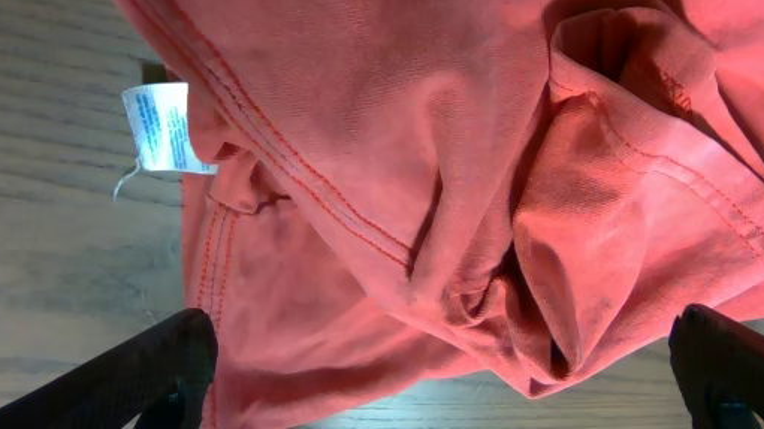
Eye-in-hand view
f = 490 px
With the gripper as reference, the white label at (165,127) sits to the left.
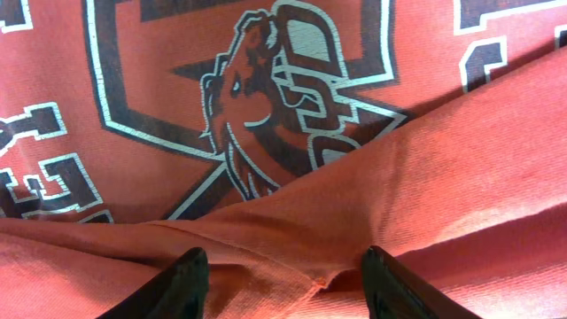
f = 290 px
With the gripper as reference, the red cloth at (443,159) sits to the right.
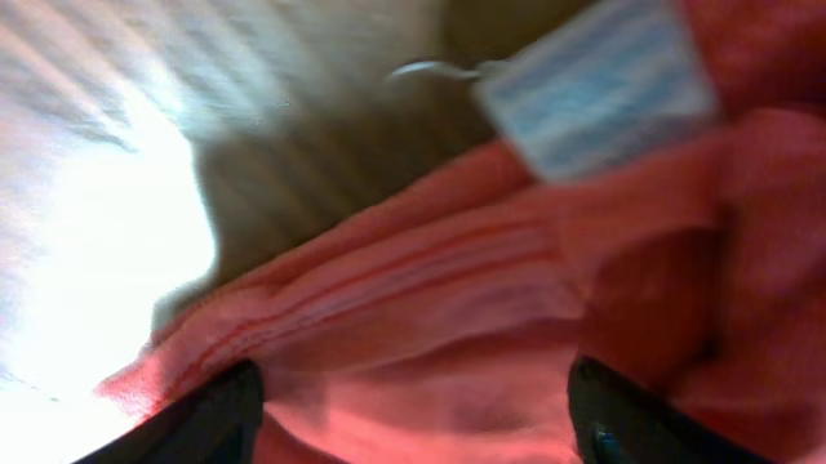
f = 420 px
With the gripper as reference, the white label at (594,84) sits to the right.
